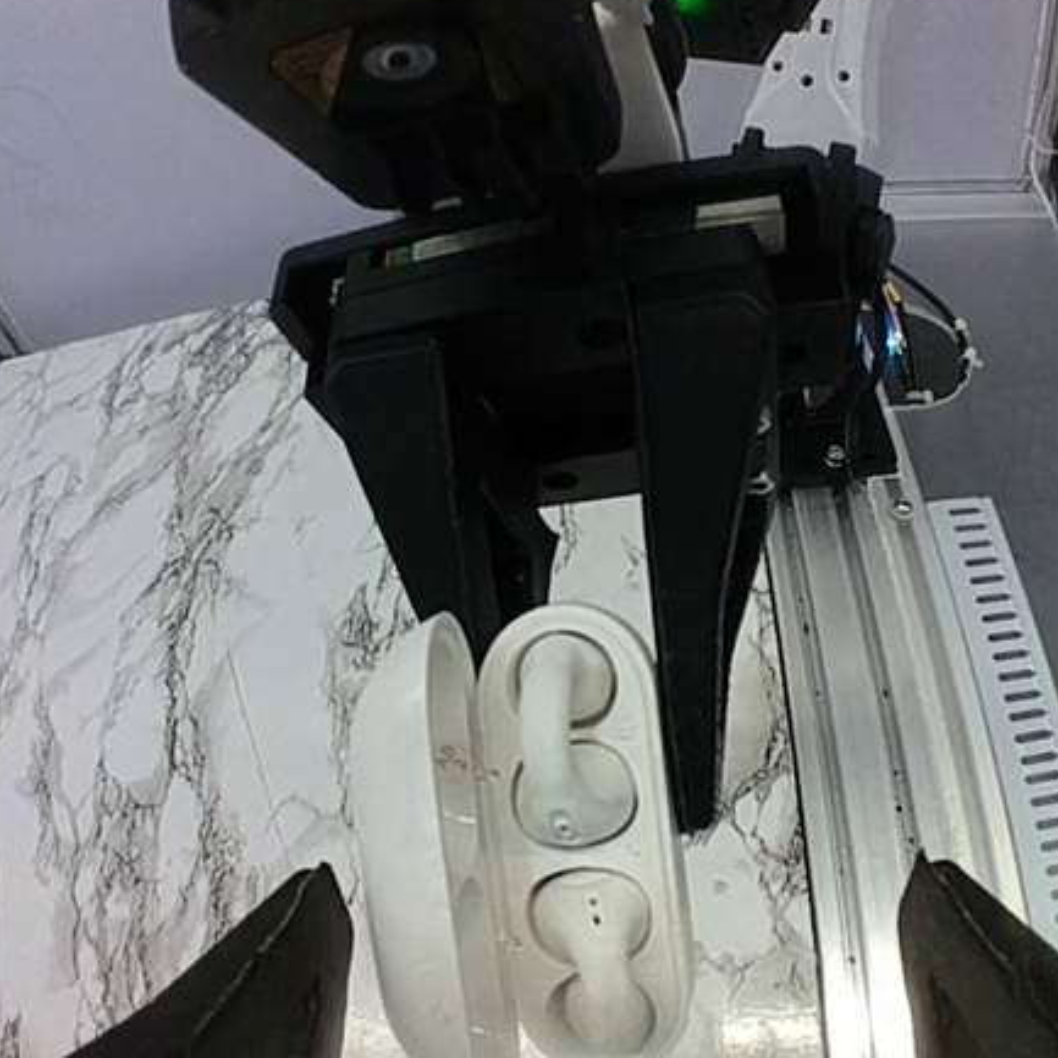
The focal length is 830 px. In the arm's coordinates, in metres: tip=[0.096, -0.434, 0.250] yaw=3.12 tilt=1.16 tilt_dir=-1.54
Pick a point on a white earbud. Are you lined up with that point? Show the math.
White earbud: pixel (577, 800)
Where the gripper would land if lowered straight down: (623, 917)
Offset right in the picture ≈ -0.004 m
Offset up in the picture ≈ 0.014 m
Picture right, in the arm's axes = (cos(yaw), sin(yaw)) = (cos(3.12), sin(3.12)) = (-1.000, 0.022)
Picture up, in the arm's axes = (-sin(yaw), cos(yaw)) = (-0.022, -1.000)
Move = offset right × picture right + offset up × picture up = -0.004 × (-1.000, 0.022) + 0.014 × (-0.022, -1.000) = (0.004, -0.014) m
Target = tip + move = (0.096, -0.434) + (0.004, -0.014) = (0.100, -0.448) m
Distance to move = √(0.004² + (-0.014)²) = 0.015 m
Lined up (within 0.02 m)? 0.015 < 0.02, so yes
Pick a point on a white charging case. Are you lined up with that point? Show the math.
White charging case: pixel (458, 875)
Where the gripper would land if lowered straight down: (623, 917)
Offset right in the picture ≈ -0.017 m
Offset up in the picture ≈ 0.003 m
Picture right, in the arm's axes = (cos(yaw), sin(yaw)) = (cos(3.12), sin(3.12)) = (-1.000, 0.022)
Picture up, in the arm's axes = (-sin(yaw), cos(yaw)) = (-0.022, -1.000)
Move = offset right × picture right + offset up × picture up = -0.017 × (-1.000, 0.022) + 0.003 × (-0.022, -1.000) = (0.017, -0.003) m
Target = tip + move = (0.096, -0.434) + (0.017, -0.003) = (0.113, -0.437) m
Distance to move = √(0.017² + (-0.003)²) = 0.017 m
Lined up (within 0.02 m)? 0.017 < 0.02, so yes
